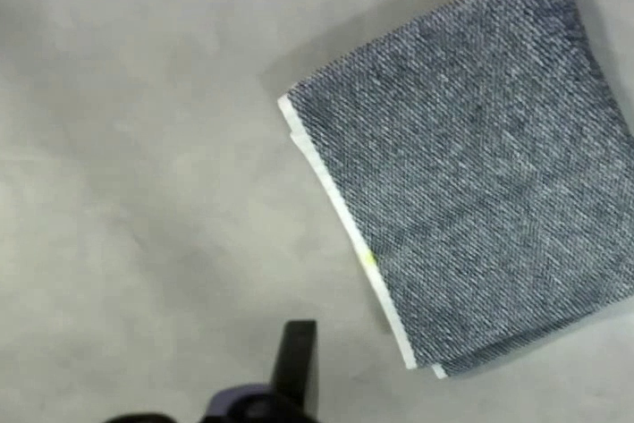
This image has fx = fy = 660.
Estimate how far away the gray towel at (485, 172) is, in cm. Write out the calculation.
Physical span ~ 19.9 cm
Edge pixels: (350, 233), (619, 113)
Span in pixels = sqrt((619 - 350)**2 + (233 - 113)**2) = 295 px
Distance = focal length * physical span / span in pixels = 660 * 19.9 / 295 = 44.5 cm
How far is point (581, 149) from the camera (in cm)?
43.6
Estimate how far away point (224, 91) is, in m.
0.476
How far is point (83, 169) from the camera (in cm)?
50.0
